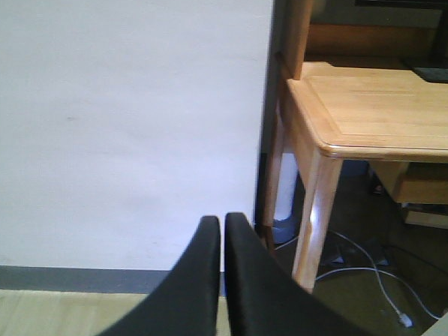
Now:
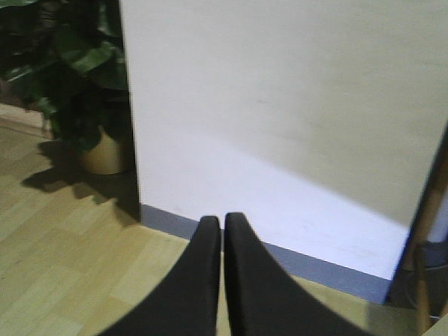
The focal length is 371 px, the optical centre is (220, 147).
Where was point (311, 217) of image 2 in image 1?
[158, 231]
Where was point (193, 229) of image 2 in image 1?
[31, 274]
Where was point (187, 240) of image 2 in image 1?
[27, 288]
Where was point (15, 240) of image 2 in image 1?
out of view
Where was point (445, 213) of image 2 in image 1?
[285, 191]
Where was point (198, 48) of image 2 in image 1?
out of view
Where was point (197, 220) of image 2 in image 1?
[33, 263]
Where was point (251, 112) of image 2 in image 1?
[61, 133]
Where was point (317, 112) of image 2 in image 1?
[136, 122]
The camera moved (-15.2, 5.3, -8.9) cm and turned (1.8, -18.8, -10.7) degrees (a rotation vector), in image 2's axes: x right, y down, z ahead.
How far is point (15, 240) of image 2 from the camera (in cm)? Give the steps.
Match in image 1: out of view, so can't triangulate
Estimated depth ~ 143.0 cm
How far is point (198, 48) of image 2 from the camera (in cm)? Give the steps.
Match in image 1: out of view, so can't triangulate
Estimated depth ~ 105.1 cm
